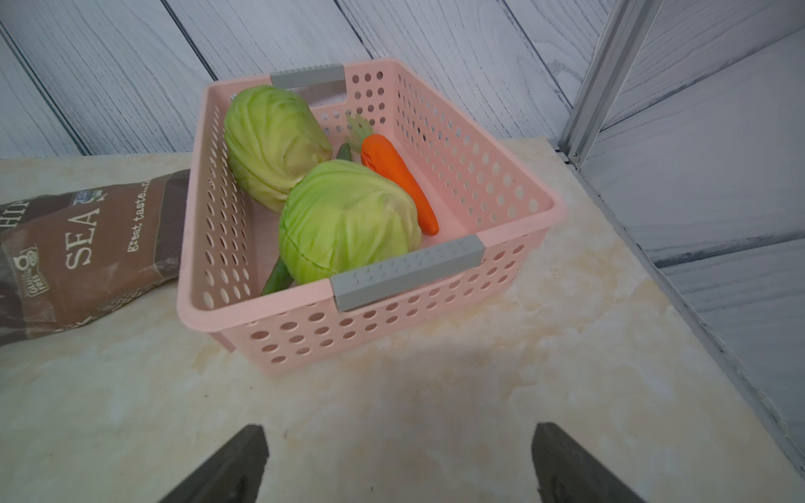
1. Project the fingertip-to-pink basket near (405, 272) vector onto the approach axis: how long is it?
0.055 m
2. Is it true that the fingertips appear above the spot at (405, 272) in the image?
no
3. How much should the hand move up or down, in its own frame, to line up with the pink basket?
0.027 m up
